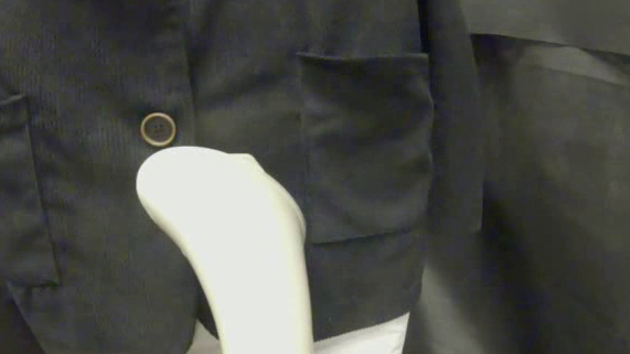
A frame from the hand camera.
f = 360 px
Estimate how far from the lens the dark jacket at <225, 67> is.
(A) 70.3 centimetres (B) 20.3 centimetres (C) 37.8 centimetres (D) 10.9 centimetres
B
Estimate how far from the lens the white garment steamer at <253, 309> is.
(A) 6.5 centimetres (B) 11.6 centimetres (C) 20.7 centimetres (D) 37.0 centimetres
B
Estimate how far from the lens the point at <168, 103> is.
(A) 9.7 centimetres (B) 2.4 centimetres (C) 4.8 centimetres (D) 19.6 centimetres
D
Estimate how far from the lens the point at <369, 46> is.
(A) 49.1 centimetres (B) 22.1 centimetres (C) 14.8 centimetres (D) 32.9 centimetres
B
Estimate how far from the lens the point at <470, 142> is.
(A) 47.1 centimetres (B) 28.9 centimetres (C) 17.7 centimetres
B
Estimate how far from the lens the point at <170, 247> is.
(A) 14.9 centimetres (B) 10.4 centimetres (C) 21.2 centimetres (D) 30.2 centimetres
C
